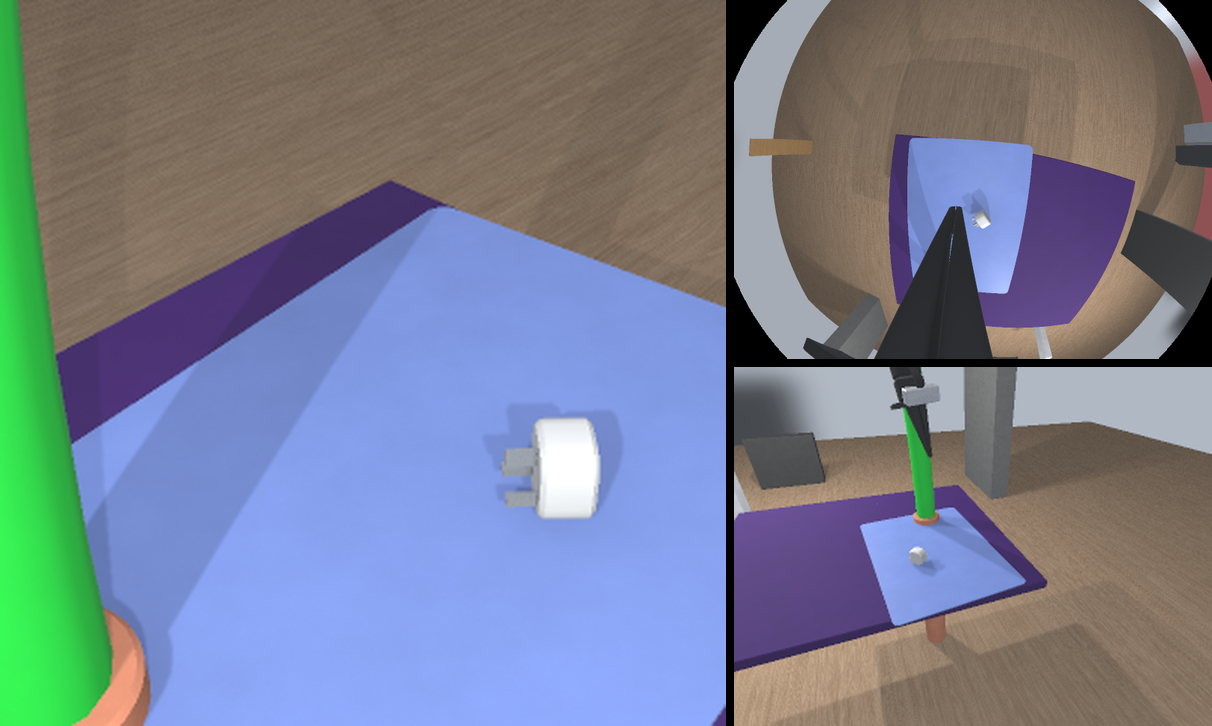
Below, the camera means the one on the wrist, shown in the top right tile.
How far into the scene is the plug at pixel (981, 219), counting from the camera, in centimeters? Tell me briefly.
Along the camera's viewing axis, the plug at pixel (981, 219) is 39.3 cm out.
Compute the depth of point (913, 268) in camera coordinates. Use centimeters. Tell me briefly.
The camera is separated from point (913, 268) by 48.3 cm.
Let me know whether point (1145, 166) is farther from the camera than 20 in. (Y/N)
Y
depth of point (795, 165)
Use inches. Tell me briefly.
From the lens, point (795, 165) is about 50.1 in away.
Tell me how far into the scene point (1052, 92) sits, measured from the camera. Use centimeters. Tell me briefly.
From the lens, point (1052, 92) is about 92.8 cm away.
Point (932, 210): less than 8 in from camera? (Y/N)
N
